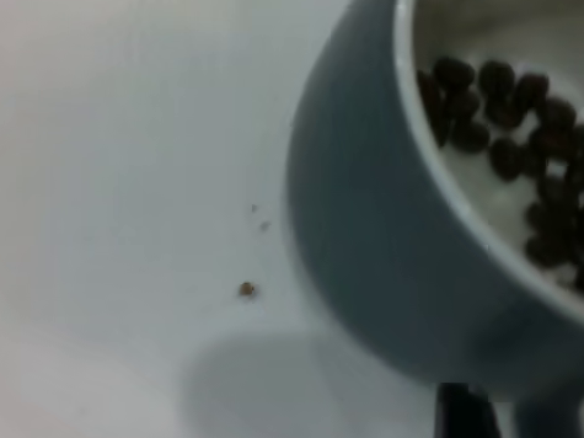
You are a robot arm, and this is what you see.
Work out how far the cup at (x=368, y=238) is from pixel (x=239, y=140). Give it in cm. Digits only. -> 7
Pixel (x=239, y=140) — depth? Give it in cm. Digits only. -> 18
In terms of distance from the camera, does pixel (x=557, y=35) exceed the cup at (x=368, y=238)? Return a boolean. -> True
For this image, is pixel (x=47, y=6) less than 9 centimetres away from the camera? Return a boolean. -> False
